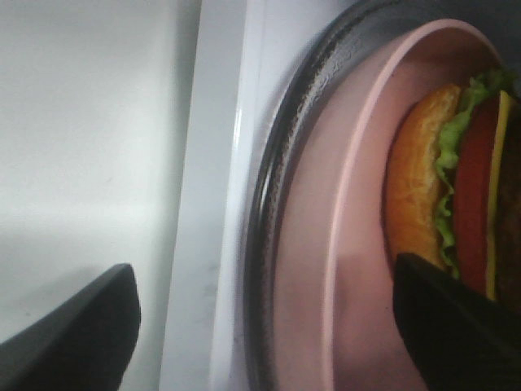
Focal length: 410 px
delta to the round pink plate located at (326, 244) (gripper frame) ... Right: 0.016 m; up: 0.020 m; back: 0.011 m.
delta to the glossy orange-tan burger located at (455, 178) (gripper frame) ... Right: 0.075 m; up: 0.017 m; forward: 0.044 m.
